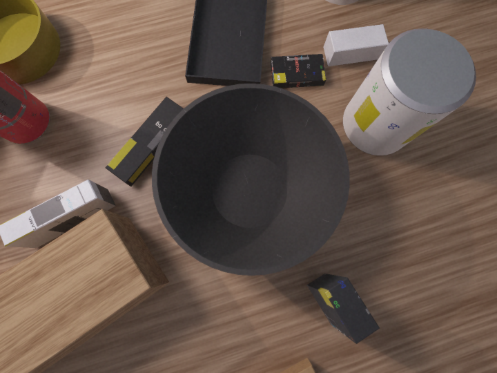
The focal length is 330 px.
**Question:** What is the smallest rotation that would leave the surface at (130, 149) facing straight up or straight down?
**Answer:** 0°

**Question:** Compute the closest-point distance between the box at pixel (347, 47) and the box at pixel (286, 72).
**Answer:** 0.7 centimeters

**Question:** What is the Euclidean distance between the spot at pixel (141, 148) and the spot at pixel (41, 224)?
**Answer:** 11.1 centimeters

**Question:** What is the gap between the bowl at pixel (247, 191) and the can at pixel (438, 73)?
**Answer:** 3.9 centimeters

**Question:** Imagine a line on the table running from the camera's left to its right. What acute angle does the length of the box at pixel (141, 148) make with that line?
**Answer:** 54°

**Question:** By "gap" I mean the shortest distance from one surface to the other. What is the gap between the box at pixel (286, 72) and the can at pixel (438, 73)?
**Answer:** 3.4 centimeters

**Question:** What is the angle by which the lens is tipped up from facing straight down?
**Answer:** 13°

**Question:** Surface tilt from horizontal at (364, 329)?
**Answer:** 0°

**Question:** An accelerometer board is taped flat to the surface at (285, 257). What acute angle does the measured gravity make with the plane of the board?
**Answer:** 16°

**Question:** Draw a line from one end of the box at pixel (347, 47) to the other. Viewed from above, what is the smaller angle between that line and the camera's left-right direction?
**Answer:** 9°

